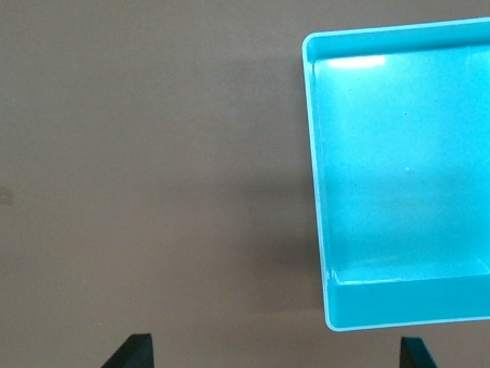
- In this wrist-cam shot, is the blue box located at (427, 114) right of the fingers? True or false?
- True
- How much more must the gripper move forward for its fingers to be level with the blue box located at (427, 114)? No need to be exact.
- 15 inches
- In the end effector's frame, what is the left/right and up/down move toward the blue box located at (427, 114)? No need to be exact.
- Right 6 inches; up 5 inches
